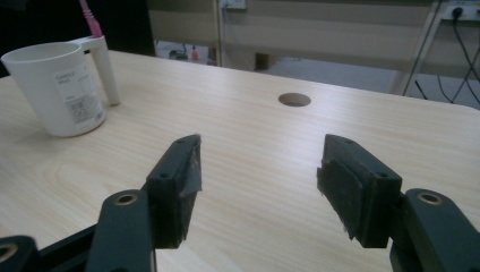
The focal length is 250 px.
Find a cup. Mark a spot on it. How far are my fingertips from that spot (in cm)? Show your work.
Where the fingertips would meet: at (259, 155), depth ≈ 11.2 cm
Cup: at (60, 85), depth ≈ 26.9 cm
Forward = object depth − fingertip depth = 26.9 − 11.2 = 15.7 cm
Right of the fingertips ≈ -20.6 cm
Down from the fingertips ≈ -6.5 cm
Total distance = √(forward² + right² + down²) = √(15.7² + (-20.6)² + (-6.5)²) = 26.7 cm
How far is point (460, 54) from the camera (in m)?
1.178
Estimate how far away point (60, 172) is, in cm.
25.3
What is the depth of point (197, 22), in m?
1.709
